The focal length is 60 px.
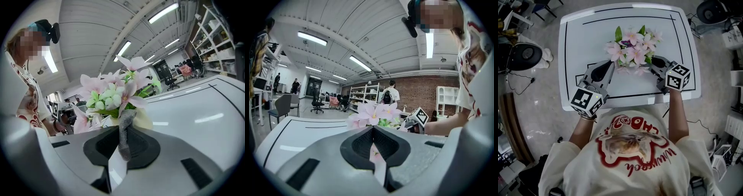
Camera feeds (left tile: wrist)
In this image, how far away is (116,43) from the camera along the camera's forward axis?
1.781 metres

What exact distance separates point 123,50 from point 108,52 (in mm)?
730

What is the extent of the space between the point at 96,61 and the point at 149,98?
3080mm

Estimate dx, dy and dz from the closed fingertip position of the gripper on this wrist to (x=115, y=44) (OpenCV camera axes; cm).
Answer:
(-33.4, -216.1, 172.0)

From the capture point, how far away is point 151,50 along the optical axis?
3.383 metres

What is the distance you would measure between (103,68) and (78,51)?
176.5 centimetres

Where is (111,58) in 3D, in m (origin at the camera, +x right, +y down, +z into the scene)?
(-0.673, -2.096, 2.776)

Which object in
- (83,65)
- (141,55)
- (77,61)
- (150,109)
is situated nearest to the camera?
(150,109)

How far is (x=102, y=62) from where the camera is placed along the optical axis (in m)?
2.720

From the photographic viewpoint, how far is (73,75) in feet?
7.639

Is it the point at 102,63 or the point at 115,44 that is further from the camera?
the point at 102,63

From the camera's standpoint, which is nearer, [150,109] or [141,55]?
[150,109]

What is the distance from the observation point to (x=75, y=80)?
2.551 m

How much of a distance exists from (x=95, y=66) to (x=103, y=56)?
0.698m

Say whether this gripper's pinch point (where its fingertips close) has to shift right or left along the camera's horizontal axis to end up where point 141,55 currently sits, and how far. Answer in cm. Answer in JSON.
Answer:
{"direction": "right", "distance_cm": 135.1}

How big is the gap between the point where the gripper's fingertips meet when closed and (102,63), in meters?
3.510

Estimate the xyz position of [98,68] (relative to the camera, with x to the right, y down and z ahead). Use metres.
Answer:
(-1.475, -1.726, 3.043)

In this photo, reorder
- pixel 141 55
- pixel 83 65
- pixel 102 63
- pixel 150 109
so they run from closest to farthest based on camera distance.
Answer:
pixel 150 109 < pixel 83 65 < pixel 102 63 < pixel 141 55

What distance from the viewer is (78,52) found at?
1.403 meters

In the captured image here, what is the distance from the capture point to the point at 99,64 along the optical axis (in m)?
2.740

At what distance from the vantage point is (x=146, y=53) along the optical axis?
3643mm

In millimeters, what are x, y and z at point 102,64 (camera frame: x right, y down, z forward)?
(-1165, -1855, 2880)

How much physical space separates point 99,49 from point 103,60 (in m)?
0.788

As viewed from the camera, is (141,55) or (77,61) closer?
(77,61)

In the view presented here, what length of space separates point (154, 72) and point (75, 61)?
5.939 meters

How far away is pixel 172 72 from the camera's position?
3.806 m
